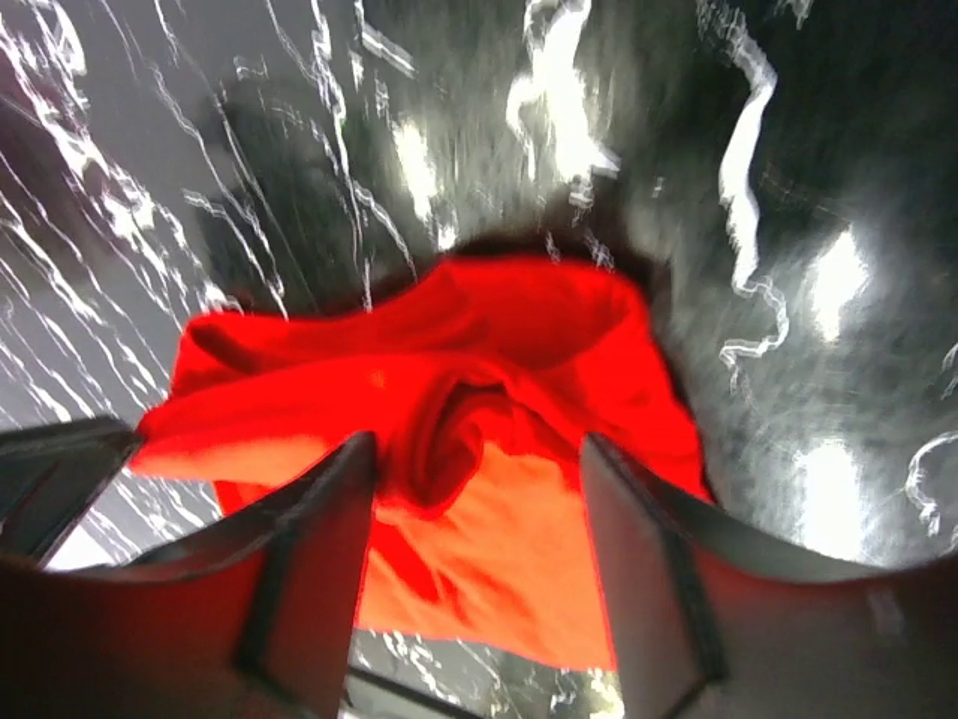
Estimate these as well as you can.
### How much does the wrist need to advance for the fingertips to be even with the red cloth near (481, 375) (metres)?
about 0.025 m

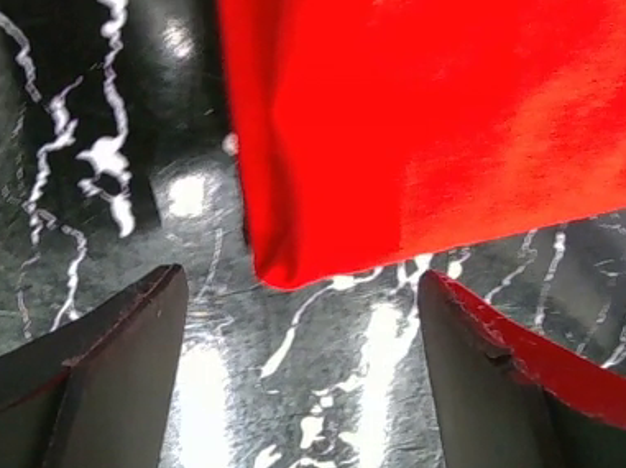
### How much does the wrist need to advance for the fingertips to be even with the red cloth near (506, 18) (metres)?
about 0.049 m

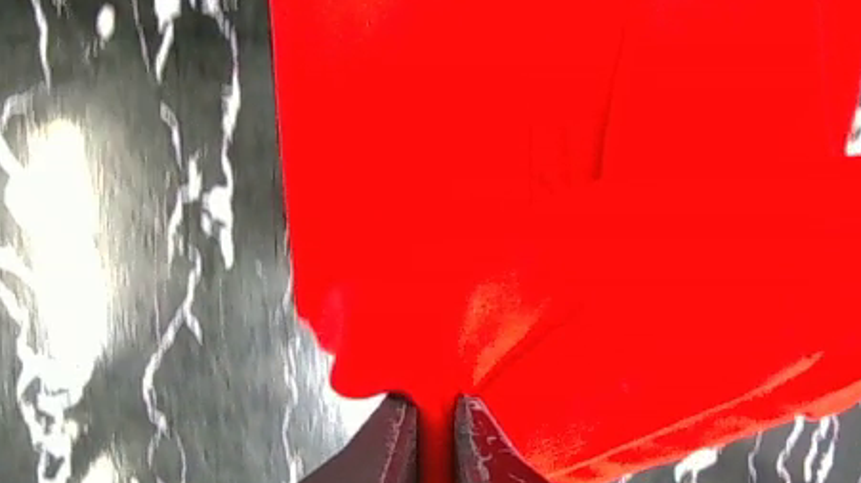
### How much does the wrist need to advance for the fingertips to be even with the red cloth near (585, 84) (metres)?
about 0.164 m

